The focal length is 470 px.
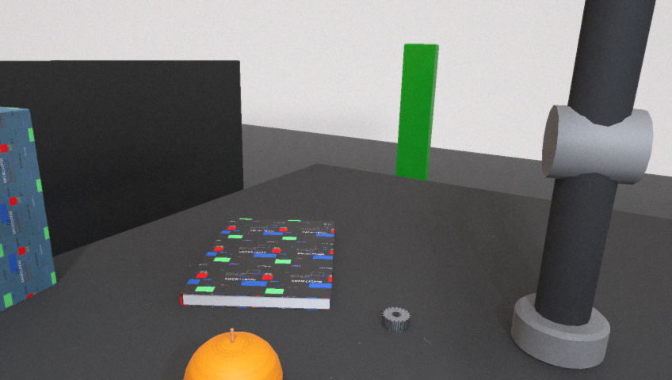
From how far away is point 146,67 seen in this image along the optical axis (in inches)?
37.45

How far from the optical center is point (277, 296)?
0.485 meters

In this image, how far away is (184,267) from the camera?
577 millimetres

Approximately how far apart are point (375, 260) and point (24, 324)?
38.7cm

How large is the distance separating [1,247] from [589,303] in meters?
0.553

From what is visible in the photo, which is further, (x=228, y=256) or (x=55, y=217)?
(x=55, y=217)

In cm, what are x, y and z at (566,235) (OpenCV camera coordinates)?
(19.3, 3.8, 39.4)

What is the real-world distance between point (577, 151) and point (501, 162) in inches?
159.37

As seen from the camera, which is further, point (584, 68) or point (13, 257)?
point (13, 257)

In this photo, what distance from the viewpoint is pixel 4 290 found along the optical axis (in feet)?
1.543

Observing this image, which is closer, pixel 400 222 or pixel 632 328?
pixel 632 328

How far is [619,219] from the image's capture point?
0.794m

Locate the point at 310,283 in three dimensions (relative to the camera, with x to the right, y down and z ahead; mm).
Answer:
(-28, 102, 513)

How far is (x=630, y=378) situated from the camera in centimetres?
39.9

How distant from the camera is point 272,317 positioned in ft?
1.557

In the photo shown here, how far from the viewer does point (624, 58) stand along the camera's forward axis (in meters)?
0.345

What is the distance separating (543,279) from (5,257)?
516 mm
